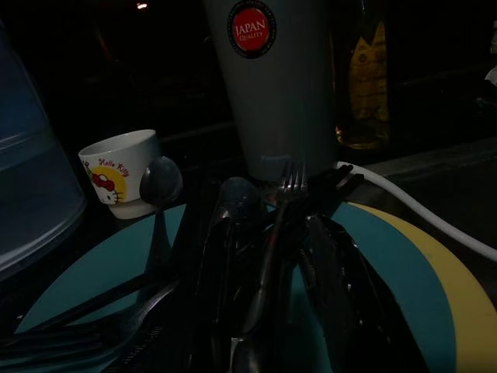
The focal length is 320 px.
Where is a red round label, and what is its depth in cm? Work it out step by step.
Position in the image: (251, 23)
Edges: (232, 29), (269, 29)
Size in the image = 269 − 232 = 37 px
Real size ≈ 3.4 cm
Distance from the camera = focal length × real size ÷ size in the image = 320 × 3.4 ÷ 37 = 29.4 cm
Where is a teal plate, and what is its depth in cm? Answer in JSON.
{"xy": [118, 259], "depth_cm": 21.9}
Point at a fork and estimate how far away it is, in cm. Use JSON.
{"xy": [71, 343], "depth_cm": 15.2}
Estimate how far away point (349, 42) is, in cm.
33.6
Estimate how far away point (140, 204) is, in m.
0.335
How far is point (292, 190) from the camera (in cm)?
24.9
